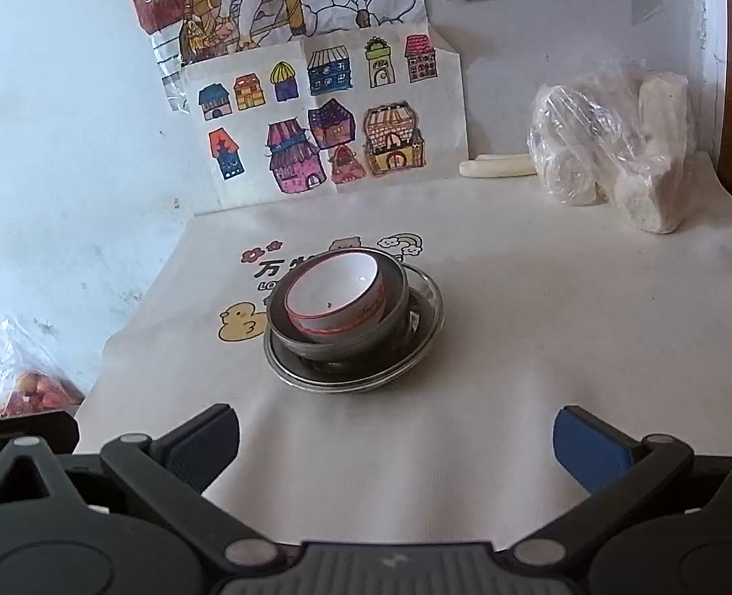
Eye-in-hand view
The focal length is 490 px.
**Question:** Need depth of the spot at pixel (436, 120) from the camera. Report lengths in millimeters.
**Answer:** Approximately 609 mm.

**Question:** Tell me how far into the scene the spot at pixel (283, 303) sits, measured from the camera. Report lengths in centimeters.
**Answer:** Roughly 43.7 cm.

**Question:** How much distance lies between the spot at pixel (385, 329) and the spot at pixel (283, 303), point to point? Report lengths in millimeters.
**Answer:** The distance is about 104 mm.

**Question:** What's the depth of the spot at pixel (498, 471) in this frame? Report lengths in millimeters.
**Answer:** I'd estimate 322 mm.

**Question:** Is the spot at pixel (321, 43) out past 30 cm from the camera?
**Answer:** Yes.

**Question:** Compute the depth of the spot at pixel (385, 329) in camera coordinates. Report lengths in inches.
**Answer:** It's about 15.3 in away.

